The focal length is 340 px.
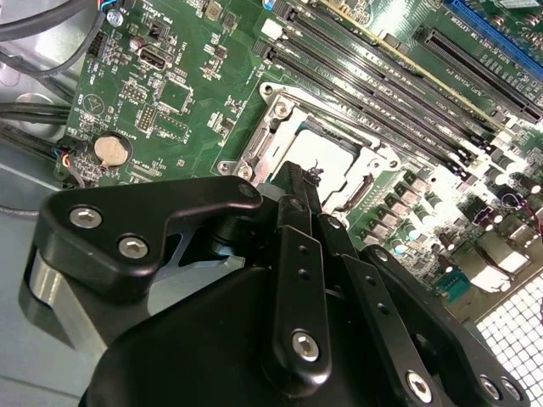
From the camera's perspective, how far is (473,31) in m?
0.179

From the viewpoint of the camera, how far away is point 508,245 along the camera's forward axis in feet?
0.740

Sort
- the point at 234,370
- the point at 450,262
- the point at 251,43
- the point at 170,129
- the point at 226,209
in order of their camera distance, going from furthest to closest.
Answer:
the point at 450,262 → the point at 170,129 → the point at 251,43 → the point at 226,209 → the point at 234,370

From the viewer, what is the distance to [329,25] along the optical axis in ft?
0.569

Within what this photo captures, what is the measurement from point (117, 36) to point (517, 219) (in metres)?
0.276

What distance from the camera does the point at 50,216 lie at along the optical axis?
67 mm

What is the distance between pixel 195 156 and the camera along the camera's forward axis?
8.39 inches

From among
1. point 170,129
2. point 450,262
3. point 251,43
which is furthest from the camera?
point 450,262

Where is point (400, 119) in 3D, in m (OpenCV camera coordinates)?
(0.078, -0.049, 0.201)

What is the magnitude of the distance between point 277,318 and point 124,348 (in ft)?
0.094

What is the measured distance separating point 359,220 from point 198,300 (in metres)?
0.185

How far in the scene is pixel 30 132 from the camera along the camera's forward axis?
0.219m

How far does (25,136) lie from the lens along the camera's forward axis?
0.220 m

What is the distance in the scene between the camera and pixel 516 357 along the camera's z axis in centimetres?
21.0

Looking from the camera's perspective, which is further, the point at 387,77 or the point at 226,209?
the point at 387,77

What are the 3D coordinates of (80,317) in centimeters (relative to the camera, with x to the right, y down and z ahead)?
(-3.7, 2.3, 6.5)

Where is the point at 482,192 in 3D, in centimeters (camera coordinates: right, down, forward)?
(14.6, -0.7, 22.9)

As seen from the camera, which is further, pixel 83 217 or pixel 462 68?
pixel 462 68

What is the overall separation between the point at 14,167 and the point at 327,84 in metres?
0.201

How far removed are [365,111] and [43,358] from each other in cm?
20.1

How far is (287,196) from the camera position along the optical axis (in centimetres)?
13.1

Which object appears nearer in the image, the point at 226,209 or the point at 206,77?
the point at 226,209

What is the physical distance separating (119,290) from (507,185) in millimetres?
251
